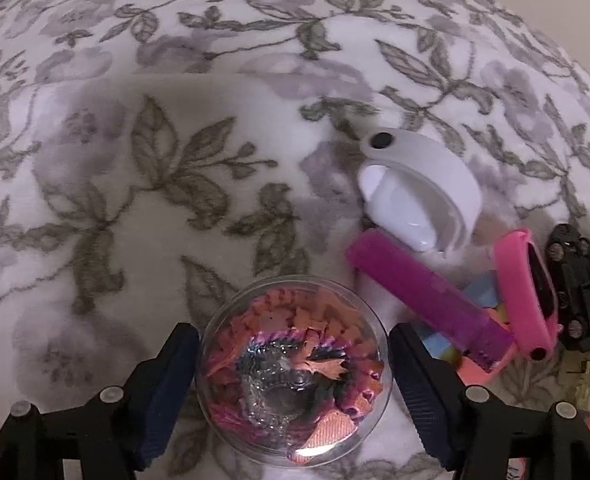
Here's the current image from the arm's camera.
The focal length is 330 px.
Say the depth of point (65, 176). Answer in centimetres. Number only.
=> 14.2
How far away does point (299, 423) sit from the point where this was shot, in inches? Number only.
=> 3.8
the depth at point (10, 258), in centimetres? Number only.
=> 12.5
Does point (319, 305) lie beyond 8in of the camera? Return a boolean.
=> false
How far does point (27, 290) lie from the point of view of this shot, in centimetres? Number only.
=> 12.3
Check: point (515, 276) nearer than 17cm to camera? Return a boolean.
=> true
